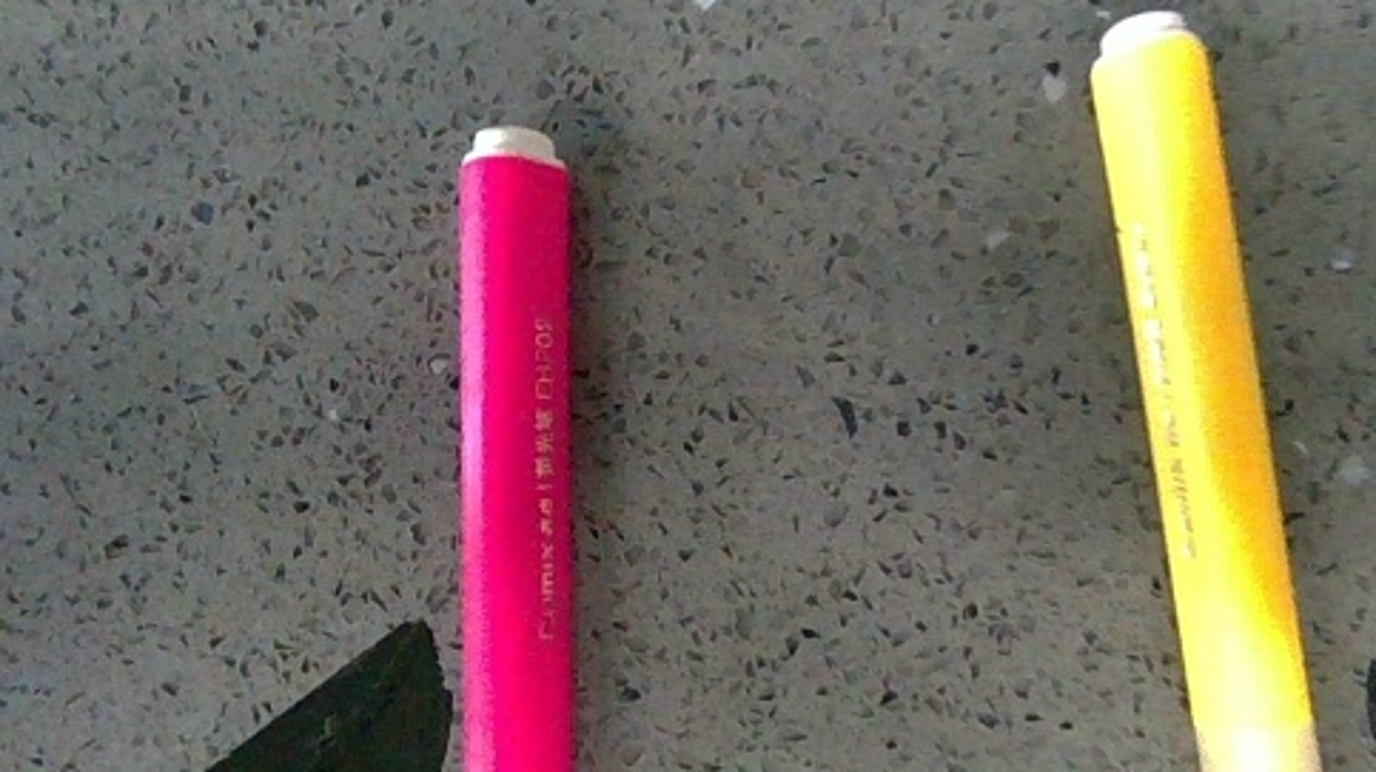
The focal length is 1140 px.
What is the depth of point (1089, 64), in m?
0.163
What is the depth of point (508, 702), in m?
0.156
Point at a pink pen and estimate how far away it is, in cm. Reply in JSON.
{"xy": [514, 178], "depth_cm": 16.0}
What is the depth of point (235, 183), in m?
0.178
